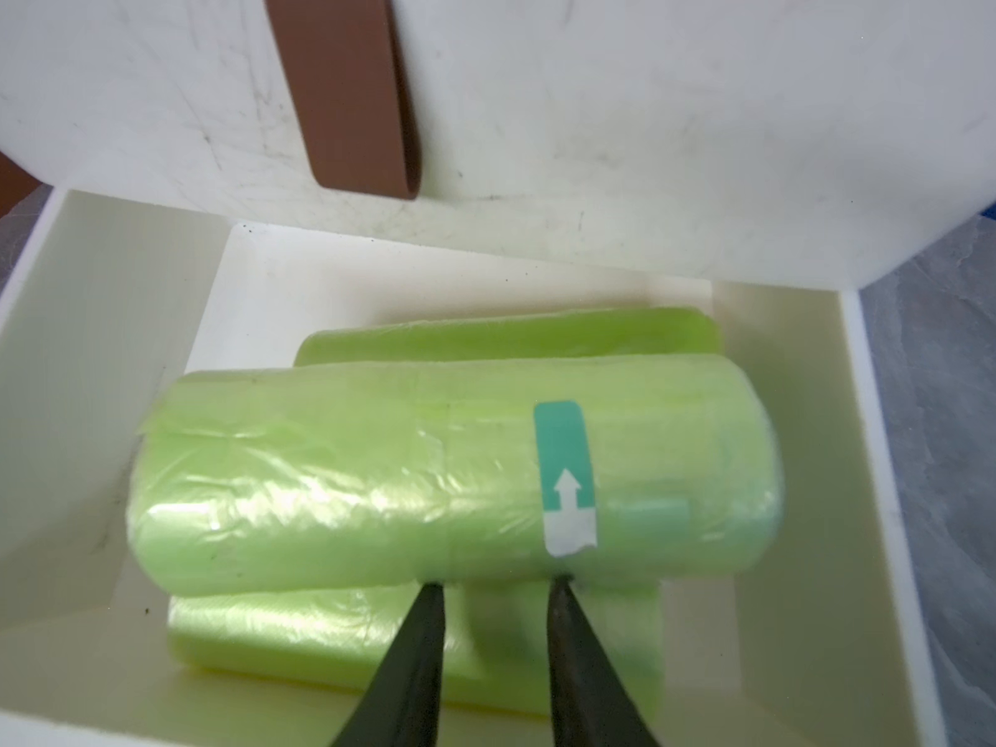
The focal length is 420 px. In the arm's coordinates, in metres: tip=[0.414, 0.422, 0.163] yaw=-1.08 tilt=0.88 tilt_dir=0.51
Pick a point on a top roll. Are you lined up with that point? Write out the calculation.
Top roll: pixel (424, 480)
Going straight down, the gripper lands at: (495, 603)
Offset right in the picture ≈ -0.014 m
Offset up in the picture ≈ 0.022 m
Picture right, in the arm's axes = (cos(yaw), sin(yaw)) = (cos(-1.08), sin(-1.08)) = (0.471, -0.882)
Picture up, in the arm's axes = (-sin(yaw), cos(yaw)) = (0.882, 0.471)
Move = offset right × picture right + offset up × picture up = -0.014 × (0.471, -0.882) + 0.022 × (0.882, 0.471) = (0.013, 0.023) m
Target = tip + move = (0.414, 0.422) + (0.013, 0.023) = (0.427, 0.445) m
Length of the move = √(0.013² + 0.023²) = 0.026 m
Lined up (within 0.02 m)? 0.026 ≥ 0.02, so no
